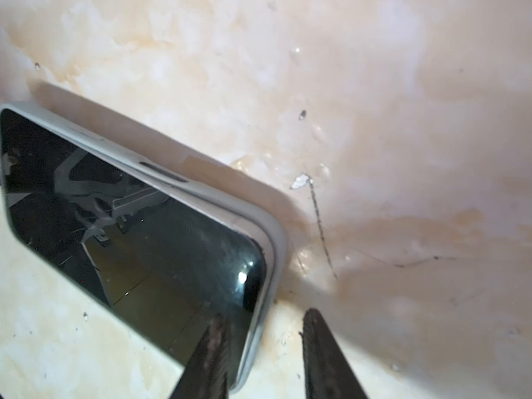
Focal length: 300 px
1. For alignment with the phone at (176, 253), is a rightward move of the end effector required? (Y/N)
N
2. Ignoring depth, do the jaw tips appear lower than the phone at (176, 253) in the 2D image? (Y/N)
Y
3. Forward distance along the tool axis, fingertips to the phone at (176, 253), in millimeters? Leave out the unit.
24
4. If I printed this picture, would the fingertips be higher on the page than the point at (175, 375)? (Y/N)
Y
